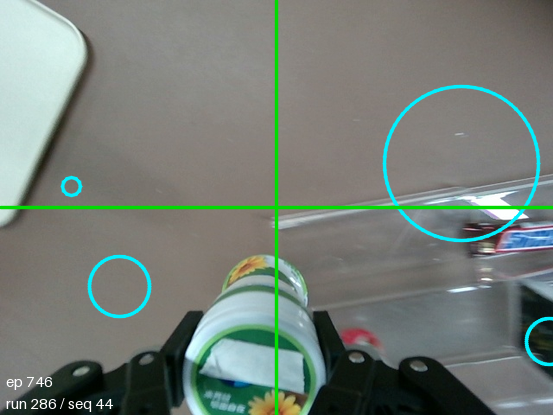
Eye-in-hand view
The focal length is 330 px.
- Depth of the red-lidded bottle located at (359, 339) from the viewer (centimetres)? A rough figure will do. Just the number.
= 41
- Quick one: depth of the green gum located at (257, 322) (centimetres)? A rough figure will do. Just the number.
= 12
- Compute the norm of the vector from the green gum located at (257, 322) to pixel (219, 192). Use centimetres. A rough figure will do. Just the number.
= 29
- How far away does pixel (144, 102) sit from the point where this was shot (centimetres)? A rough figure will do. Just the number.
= 38
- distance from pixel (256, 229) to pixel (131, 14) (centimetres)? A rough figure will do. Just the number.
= 28
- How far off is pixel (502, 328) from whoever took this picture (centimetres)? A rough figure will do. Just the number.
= 42
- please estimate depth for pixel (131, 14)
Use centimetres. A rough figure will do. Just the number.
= 37
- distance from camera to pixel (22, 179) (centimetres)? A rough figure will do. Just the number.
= 39
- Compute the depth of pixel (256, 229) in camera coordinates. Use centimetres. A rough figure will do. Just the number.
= 41
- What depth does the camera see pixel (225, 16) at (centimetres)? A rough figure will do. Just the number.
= 37
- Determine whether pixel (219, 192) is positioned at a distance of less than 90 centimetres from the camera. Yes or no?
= Yes
